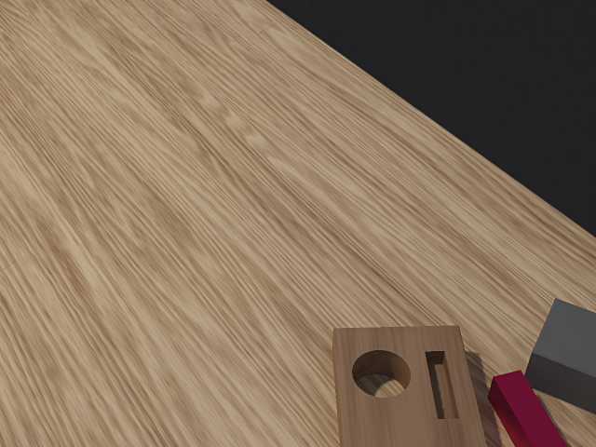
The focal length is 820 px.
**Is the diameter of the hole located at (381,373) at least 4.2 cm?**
Nope

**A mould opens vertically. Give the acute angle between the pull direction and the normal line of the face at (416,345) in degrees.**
0

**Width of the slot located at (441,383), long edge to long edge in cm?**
1.0

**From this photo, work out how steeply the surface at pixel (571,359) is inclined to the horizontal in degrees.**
1

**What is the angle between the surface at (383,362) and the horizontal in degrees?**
90

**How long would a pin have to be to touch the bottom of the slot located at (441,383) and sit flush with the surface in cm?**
0.9

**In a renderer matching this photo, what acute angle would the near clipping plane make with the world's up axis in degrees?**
42

